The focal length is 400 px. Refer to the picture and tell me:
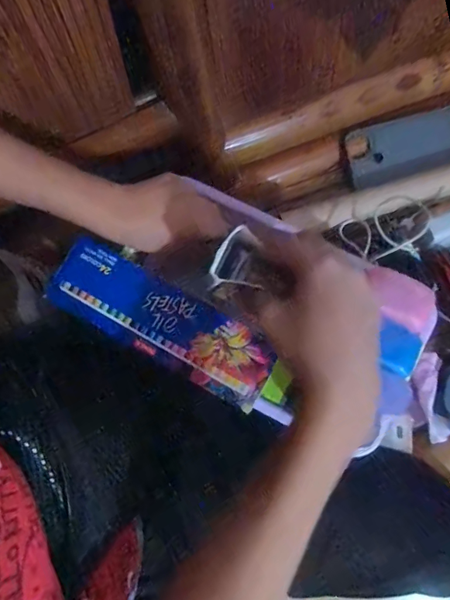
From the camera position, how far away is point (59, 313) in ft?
1.16

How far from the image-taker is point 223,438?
331mm

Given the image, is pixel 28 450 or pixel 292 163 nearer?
pixel 28 450

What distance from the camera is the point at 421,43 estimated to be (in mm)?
413

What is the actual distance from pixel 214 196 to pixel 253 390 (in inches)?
7.17

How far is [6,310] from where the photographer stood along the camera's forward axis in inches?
13.46

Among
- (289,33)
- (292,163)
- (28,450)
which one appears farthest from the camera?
(292,163)

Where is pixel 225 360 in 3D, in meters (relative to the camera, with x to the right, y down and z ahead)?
(0.000, 0.053, 0.346)

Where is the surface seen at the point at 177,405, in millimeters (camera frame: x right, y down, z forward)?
(-41, 91, 339)

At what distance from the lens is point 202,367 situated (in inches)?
13.54

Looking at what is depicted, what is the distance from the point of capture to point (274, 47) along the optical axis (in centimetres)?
39.2

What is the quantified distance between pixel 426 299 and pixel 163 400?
0.24 m

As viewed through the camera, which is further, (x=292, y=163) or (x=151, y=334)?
(x=292, y=163)

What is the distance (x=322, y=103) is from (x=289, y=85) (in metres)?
0.04

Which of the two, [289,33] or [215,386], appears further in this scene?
[289,33]

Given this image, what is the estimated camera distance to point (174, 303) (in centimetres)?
35.9

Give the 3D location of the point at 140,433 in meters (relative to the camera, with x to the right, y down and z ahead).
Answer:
(-0.071, 0.112, 0.330)

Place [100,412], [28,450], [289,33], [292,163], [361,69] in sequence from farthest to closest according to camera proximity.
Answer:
[292,163], [361,69], [289,33], [100,412], [28,450]

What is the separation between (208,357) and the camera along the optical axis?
34.6 centimetres

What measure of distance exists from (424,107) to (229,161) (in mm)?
266

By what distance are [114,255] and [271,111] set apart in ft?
0.78

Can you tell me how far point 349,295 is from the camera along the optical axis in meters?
0.24

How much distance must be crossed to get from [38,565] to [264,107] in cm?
44.3
